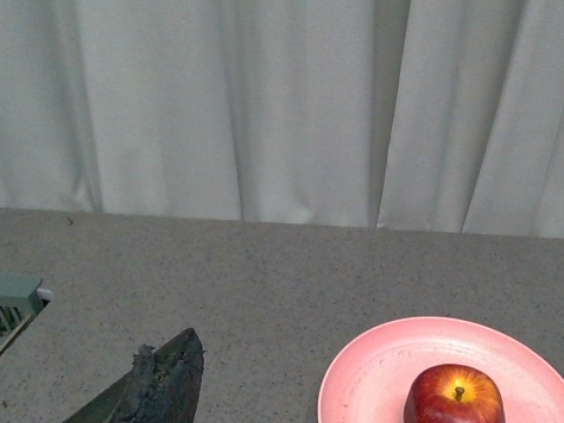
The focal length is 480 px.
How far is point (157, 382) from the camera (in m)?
0.079
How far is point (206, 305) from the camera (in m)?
0.542
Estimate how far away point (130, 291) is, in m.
0.559
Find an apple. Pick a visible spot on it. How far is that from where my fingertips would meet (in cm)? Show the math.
Where the fingertips would meet: pixel (398, 343), depth: about 10.2 cm
Apple: pixel (452, 405), depth: about 34.3 cm
Forward = object depth - fingertip depth = 34.3 - 10.2 = 24.1 cm
Right of the fingertips: about 6.4 cm
Down from the fingertips: about 8.9 cm
Total distance = sqrt(forward^2 + right^2 + down^2) = sqrt(24.1^2 + 6.4^2 + 8.9^2) = 26.5 cm
